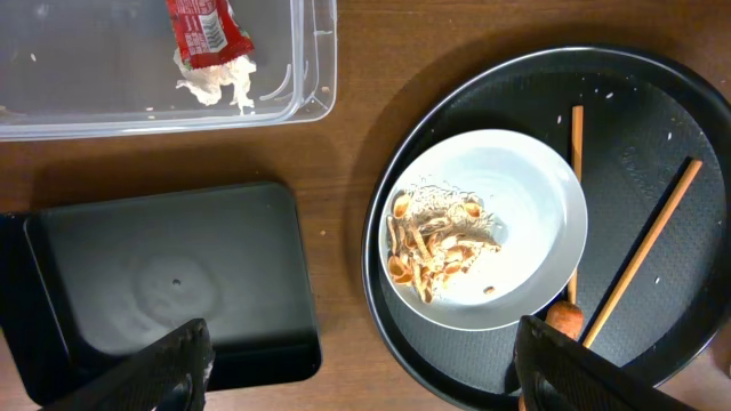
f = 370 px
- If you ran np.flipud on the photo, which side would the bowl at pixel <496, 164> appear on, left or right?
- Right.
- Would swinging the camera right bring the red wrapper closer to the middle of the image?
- No.
